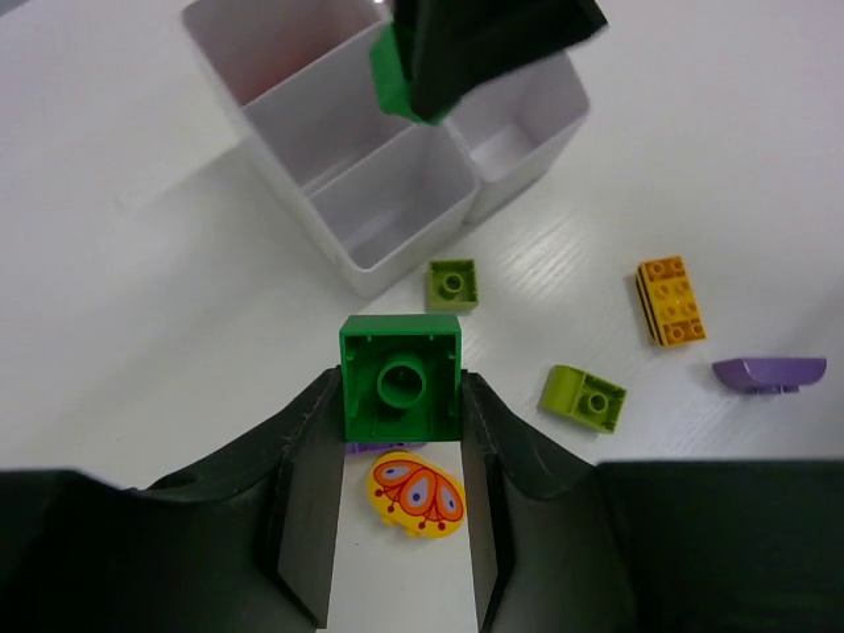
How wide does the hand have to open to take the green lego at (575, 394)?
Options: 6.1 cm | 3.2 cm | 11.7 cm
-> 3.2 cm
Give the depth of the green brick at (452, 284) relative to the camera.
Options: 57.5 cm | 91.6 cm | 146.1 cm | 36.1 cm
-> 36.1 cm
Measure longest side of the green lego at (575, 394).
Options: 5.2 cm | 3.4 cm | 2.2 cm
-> 5.2 cm
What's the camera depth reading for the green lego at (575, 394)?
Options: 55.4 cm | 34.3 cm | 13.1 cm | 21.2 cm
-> 34.3 cm
